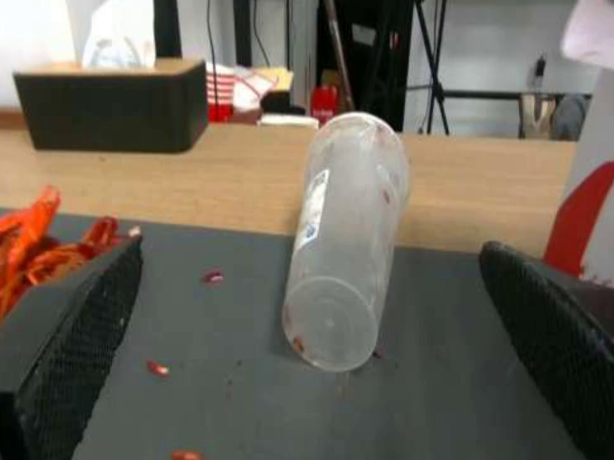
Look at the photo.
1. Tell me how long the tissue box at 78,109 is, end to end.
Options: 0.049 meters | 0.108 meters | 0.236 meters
0.236 meters
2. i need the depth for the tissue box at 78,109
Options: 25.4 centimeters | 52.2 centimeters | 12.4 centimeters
52.2 centimeters
